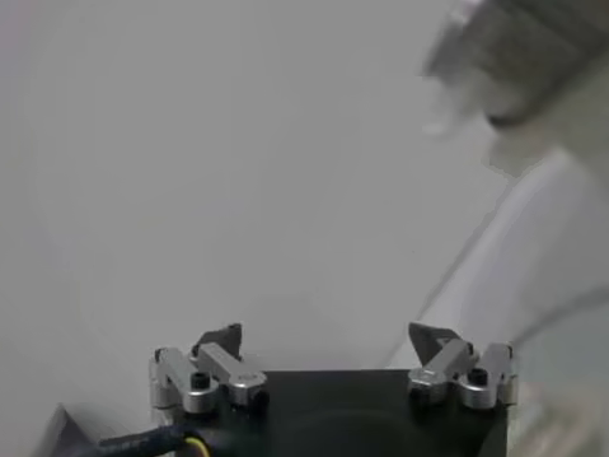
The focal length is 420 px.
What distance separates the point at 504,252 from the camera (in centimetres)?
53.1

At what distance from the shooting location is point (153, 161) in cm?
66.9

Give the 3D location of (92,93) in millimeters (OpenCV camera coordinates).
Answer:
(-335, -212, 656)

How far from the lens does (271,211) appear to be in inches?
26.28

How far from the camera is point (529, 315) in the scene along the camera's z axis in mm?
410

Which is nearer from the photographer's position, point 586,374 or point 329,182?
point 586,374

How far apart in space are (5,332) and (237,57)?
64.7 cm

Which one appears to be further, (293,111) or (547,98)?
(293,111)

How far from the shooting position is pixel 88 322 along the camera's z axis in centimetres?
73.8

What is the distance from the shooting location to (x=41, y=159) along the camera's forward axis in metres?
0.69

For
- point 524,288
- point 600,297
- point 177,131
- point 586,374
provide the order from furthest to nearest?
point 177,131, point 524,288, point 600,297, point 586,374

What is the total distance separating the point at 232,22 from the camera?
24.26 inches

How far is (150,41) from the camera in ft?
2.07

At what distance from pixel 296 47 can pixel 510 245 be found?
0.40m

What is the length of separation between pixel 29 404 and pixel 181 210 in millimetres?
495

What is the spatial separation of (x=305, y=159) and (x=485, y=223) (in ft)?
0.94

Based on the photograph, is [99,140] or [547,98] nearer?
[547,98]

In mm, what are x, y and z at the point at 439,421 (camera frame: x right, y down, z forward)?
(46, 66, 141)

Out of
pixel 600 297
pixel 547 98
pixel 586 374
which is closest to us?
pixel 547 98

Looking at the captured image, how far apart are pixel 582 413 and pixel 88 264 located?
0.72 metres

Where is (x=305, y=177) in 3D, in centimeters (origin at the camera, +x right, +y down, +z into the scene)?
(0.2, -7.9, 65.2)

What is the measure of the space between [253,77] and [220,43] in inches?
2.69

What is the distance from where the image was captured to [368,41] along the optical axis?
0.60 meters
